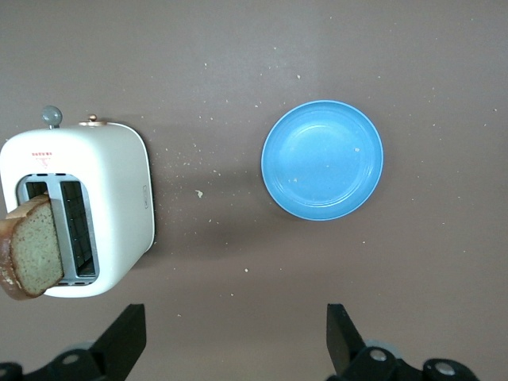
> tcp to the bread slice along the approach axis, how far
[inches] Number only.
6.9
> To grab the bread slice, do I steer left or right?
left
